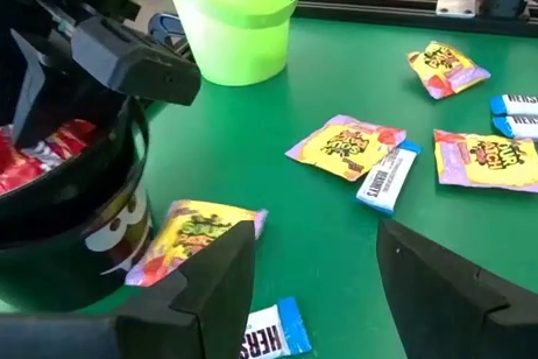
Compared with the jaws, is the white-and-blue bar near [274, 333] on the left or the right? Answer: left
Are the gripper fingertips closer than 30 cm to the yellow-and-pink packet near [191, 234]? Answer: Yes
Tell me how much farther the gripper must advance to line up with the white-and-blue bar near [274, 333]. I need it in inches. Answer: 3.1
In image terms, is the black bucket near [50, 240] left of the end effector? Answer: Yes
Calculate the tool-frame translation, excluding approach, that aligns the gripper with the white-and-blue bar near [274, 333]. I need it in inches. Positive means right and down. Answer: -0.7, 4.3
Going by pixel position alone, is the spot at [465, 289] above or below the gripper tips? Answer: Below
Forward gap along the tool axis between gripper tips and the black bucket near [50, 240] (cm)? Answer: 6.8
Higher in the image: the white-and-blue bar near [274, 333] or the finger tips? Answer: The finger tips
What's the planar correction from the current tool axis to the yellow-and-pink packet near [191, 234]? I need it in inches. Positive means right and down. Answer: -3.1, 3.1
